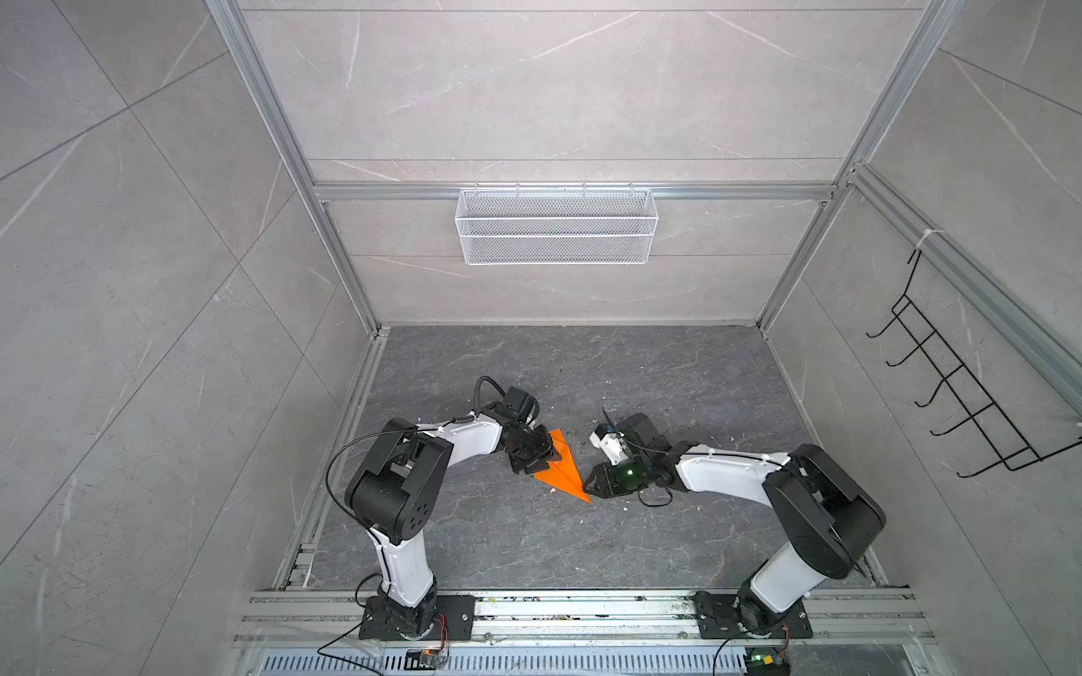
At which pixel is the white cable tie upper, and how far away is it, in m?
(927, 231), 0.715 m
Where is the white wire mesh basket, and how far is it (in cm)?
(509, 232), 95.9 cm
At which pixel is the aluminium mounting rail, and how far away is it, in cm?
(266, 617), 75.8 cm
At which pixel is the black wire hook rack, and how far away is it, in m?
(968, 426), 0.653 m
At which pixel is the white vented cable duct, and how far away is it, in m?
(270, 661), 0.709 m
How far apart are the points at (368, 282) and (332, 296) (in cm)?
11.6
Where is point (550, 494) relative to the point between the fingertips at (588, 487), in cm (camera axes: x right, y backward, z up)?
-8.2, -1.3, -1.9
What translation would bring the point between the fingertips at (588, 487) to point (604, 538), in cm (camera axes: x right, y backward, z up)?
2.8, 4.6, -9.0
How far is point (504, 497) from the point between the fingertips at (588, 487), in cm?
18.6
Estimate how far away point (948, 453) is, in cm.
71.1
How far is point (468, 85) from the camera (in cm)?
78.6
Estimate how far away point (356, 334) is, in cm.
119.2
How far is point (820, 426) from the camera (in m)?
1.060
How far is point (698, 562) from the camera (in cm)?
81.4
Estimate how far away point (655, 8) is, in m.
0.708
